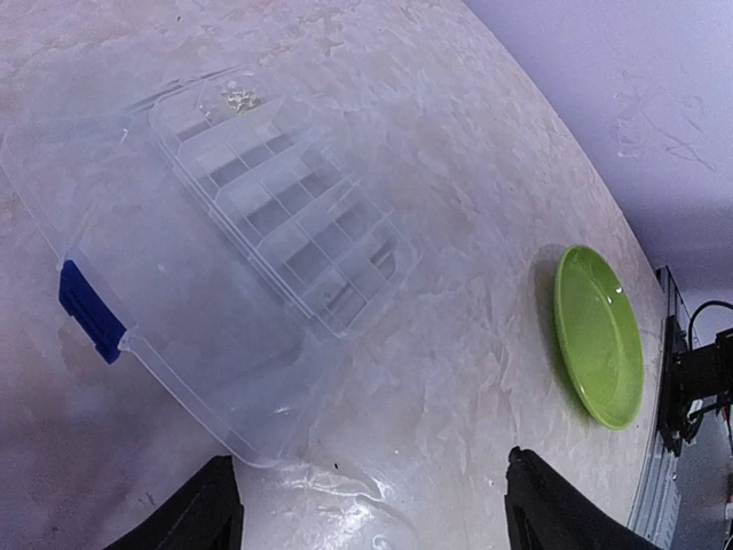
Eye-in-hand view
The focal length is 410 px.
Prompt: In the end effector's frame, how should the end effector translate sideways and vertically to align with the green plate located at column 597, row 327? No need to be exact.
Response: 19 centimetres to the right, 8 centimetres down

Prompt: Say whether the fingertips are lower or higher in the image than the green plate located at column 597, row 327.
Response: lower

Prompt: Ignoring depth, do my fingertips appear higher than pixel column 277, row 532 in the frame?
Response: yes

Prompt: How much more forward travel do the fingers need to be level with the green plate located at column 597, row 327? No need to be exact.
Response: 19 centimetres

